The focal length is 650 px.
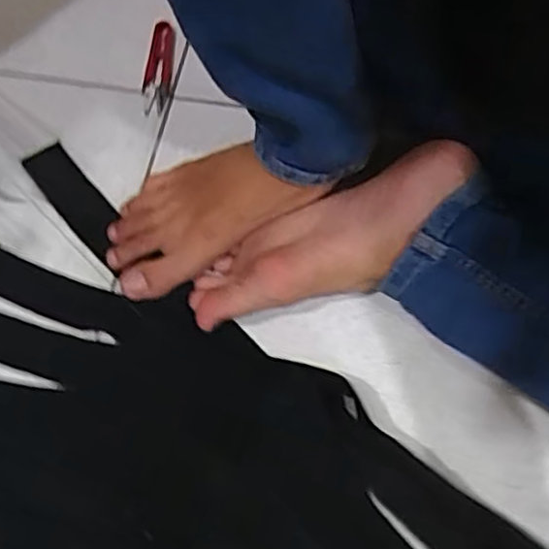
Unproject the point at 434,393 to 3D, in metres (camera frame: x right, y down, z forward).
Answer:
(0.118, 0.088, 0.489)

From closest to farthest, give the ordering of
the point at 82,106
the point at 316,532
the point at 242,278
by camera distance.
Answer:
the point at 316,532 → the point at 242,278 → the point at 82,106

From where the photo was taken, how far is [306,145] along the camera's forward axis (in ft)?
1.51

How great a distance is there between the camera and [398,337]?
0.51 m

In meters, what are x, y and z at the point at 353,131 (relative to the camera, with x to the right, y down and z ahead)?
(0.054, -0.099, 0.451)

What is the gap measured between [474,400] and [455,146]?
18.7cm

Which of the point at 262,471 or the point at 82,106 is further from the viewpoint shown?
the point at 82,106

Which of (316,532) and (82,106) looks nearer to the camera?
(316,532)

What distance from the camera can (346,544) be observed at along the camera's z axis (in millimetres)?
443

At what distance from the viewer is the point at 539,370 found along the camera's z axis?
451mm

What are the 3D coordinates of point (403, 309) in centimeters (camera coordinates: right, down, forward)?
(10.0, 2.7, 51.1)

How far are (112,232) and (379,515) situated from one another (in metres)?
0.30

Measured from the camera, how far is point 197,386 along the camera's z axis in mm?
485

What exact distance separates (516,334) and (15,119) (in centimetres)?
45.8

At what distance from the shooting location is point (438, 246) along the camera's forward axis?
46.9 centimetres

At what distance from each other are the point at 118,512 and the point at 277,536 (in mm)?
113

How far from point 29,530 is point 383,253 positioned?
1.056 feet

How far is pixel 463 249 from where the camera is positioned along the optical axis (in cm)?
46.6

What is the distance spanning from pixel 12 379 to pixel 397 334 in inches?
11.79

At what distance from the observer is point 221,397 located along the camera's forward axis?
478 millimetres

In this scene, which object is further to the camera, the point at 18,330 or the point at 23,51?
the point at 23,51

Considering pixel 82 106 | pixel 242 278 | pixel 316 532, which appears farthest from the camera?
pixel 82 106

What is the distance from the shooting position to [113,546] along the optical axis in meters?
0.45
